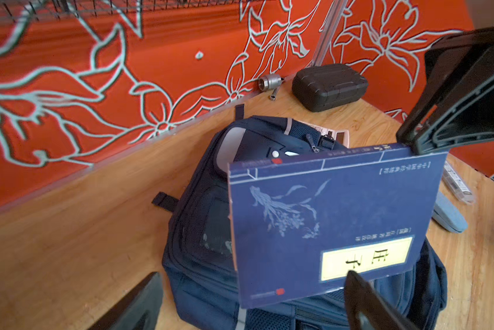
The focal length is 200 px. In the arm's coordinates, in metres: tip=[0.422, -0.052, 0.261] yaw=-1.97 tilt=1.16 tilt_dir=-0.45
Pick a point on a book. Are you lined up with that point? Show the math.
Book: pixel (330, 212)
Spot straight below the gripper: (231, 321)
Error right in the picture ≈ 0.072 m
Error up in the picture ≈ 0.058 m
Picture right, in the arm's axes = (cos(yaw), sin(yaw)) = (cos(-1.97), sin(-1.97)) = (-0.389, -0.921)
Picture up, in the arm's axes = (-sin(yaw), cos(yaw)) = (0.921, -0.389)
Move = error right × picture right + error up × picture up = 0.072 × (-0.389, -0.921) + 0.058 × (0.921, -0.389) = (0.025, -0.089) m
New position = tip + move = (0.422, -0.052) + (0.025, -0.089) = (0.447, -0.141) m
Distance to move = √(0.025² + (-0.089)²) = 0.092 m
Lined up (within 0.02 m)? 0.092 ≥ 0.02, so no
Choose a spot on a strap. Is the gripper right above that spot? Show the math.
Strap: pixel (163, 200)
Spot straight below the gripper: (231, 321)
Error right in the picture ≈ -0.135 m
Error up in the picture ≈ 0.173 m
Picture right, in the arm's axes = (cos(yaw), sin(yaw)) = (cos(-1.97), sin(-1.97)) = (-0.389, -0.921)
Picture up, in the arm's axes = (-sin(yaw), cos(yaw)) = (0.921, -0.389)
Move = error right × picture right + error up × picture up = -0.135 × (-0.389, -0.921) + 0.173 × (0.921, -0.389) = (0.212, 0.057) m
New position = tip + move = (0.422, -0.052) + (0.212, 0.057) = (0.634, 0.005) m
Distance to move = √(0.212² + 0.057²) = 0.220 m
Lined up (within 0.02 m)? 0.220 ≥ 0.02, so no
